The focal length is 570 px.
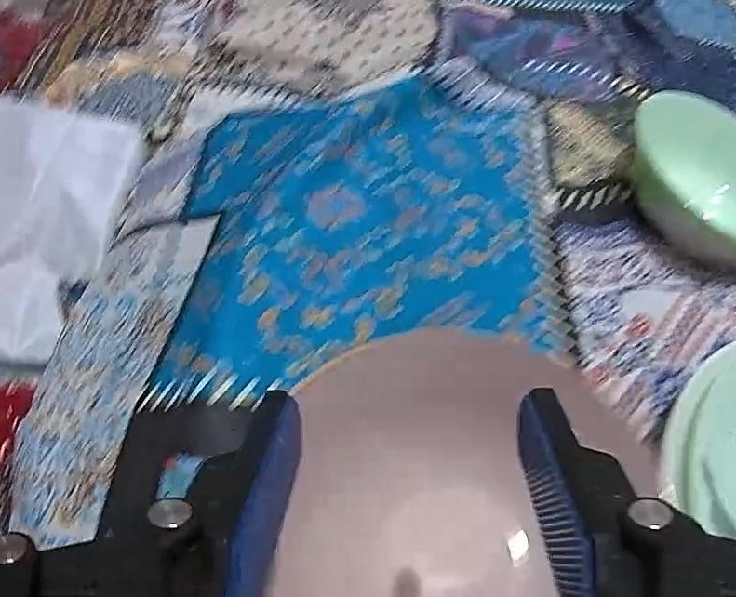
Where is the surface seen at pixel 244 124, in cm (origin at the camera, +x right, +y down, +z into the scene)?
(-9.2, -12.6, 39.9)

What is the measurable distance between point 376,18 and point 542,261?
0.35 m

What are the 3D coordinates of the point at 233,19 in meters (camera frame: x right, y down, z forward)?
(-0.139, -0.274, 0.509)

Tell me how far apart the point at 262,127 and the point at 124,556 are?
0.36m

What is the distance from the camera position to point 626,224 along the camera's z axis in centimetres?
33.1

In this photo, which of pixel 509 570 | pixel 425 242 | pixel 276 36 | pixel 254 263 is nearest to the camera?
pixel 509 570

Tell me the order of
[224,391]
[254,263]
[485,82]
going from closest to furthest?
[224,391]
[254,263]
[485,82]

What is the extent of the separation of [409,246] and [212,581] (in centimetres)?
25.5

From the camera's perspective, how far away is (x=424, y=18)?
0.55m

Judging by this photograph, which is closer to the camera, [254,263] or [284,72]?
[254,263]

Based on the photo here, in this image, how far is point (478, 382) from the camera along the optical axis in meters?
0.21

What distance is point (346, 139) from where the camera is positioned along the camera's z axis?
0.34 meters

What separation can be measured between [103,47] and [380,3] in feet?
1.30

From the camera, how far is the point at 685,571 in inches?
2.38

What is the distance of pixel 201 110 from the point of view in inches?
18.76

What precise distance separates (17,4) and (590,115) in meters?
0.78

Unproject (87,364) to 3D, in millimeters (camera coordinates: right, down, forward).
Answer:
(-170, 41, 316)

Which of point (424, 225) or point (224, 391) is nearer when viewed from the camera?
point (224, 391)

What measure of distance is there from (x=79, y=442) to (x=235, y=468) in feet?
0.74

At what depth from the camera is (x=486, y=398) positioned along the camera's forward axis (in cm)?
21.1

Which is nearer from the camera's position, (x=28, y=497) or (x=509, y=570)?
(x=509, y=570)

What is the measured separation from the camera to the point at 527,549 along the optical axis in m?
0.19

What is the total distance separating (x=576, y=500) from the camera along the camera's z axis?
0.08 m
